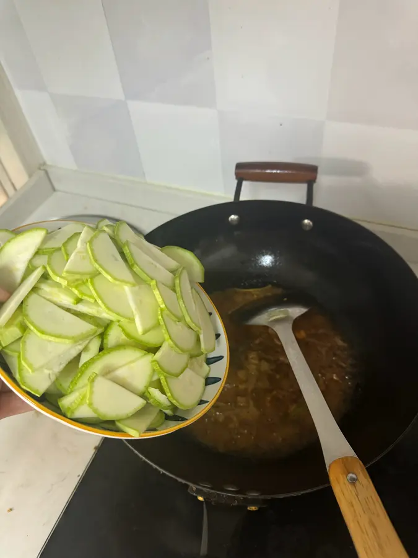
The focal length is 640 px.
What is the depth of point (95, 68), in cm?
74.1
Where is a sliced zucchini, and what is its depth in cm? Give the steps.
Position in the image: (54, 321)
Edges: (23, 305), (90, 336)
Span in pixels = √((90 − 23)² + (336 − 305)²) = 74 px
Actual span ≈ 6.0 cm
Depth = focal length × actual span / span in pixels = 640 × 6.0 / 74 = 51.9 cm
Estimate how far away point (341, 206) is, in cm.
76.3
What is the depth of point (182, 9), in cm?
64.7
